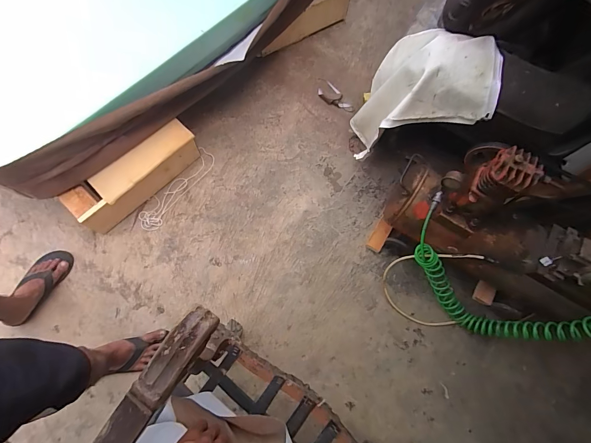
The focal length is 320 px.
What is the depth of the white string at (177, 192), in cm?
124.4
